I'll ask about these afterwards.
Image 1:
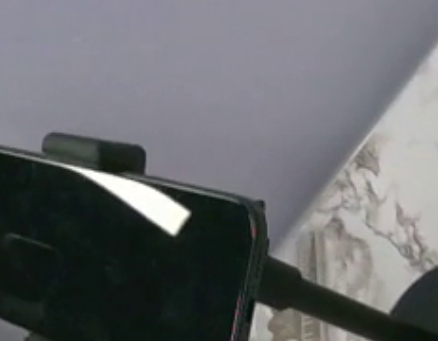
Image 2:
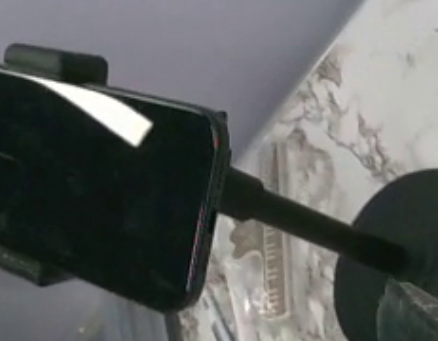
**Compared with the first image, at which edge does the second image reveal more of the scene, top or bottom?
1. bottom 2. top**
1. bottom

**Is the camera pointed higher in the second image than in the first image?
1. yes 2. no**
2. no

